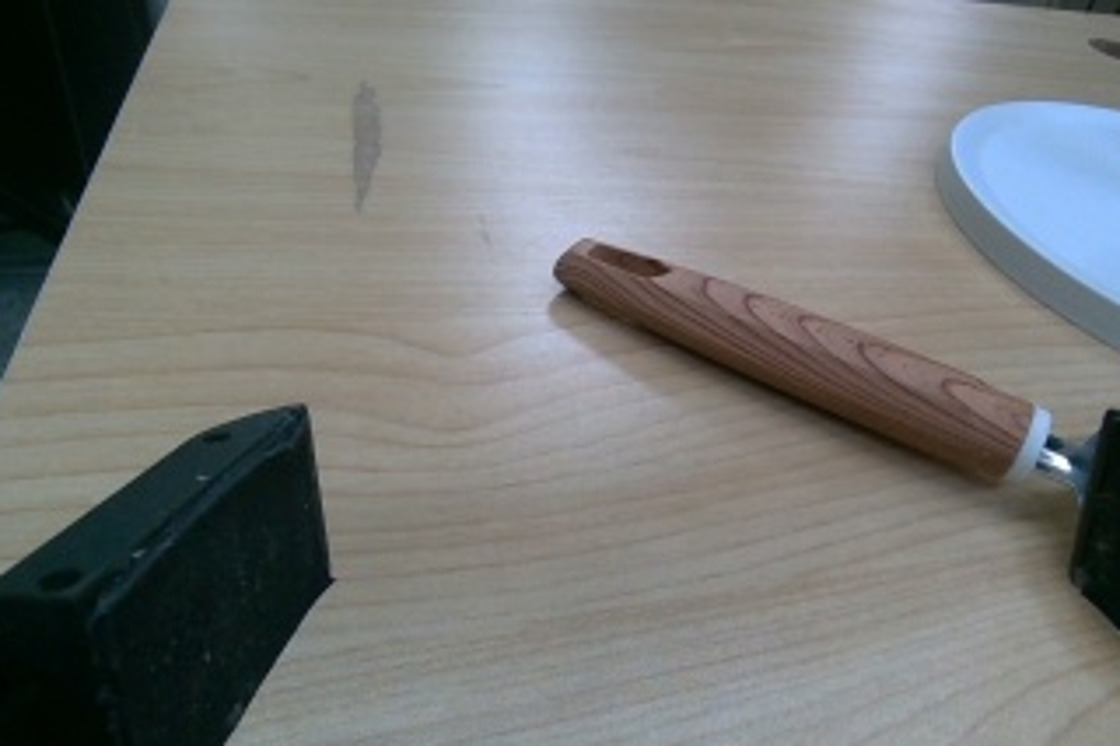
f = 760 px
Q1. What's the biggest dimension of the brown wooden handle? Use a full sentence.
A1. The real-world length of the brown wooden handle comes to approximately 11.9 centimeters.

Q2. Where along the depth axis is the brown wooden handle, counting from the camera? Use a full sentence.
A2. From where the picture was taken, the brown wooden handle is about 17.2 centimeters away.

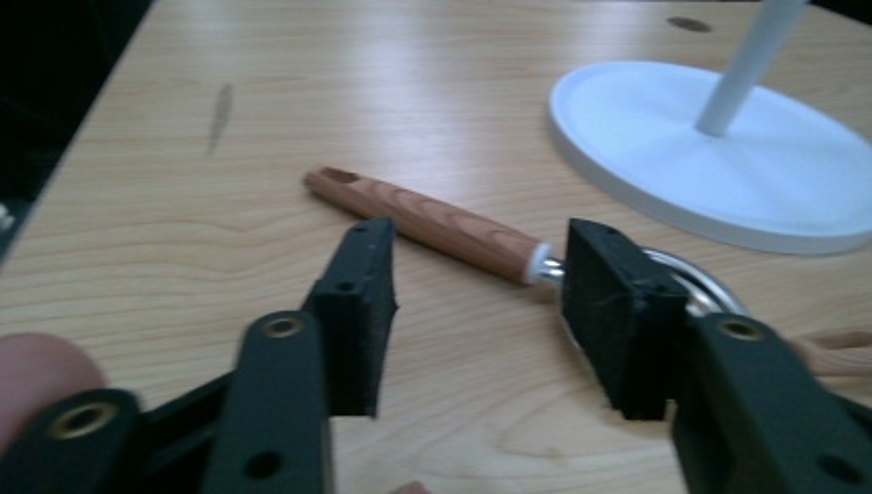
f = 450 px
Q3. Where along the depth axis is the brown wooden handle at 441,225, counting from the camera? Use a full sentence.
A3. From where the picture was taken, the brown wooden handle at 441,225 is about 19.0 centimeters away.

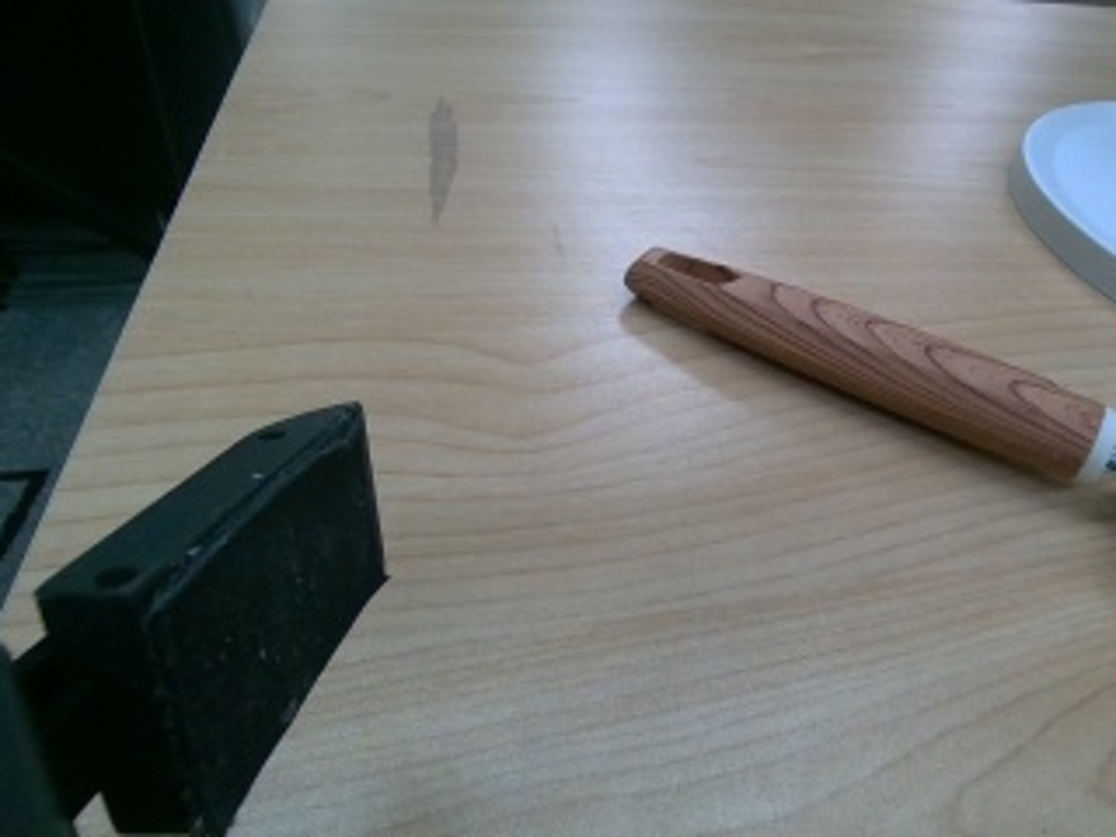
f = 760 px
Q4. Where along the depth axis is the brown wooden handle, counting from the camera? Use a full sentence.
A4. From where the picture was taken, the brown wooden handle is about 16.8 centimeters away.

